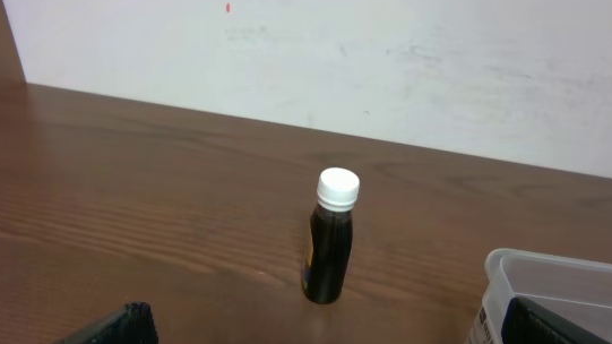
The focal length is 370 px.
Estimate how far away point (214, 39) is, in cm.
56.5
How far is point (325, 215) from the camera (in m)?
0.269
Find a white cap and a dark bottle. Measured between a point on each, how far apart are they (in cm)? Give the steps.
White cap: pixel (338, 182), depth ~ 26.2 cm
Dark bottle: pixel (332, 220), depth ~ 26.9 cm
Offset in the image plane ~ 2.7 cm
Depth offset = 26.9 - 26.2 = 0.7 cm
Distance = sqrt(offset in the image plane**2 + depth offset**2) = sqrt(2.7**2 + 0.7**2) = 2.8 cm
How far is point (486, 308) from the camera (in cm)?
21.8
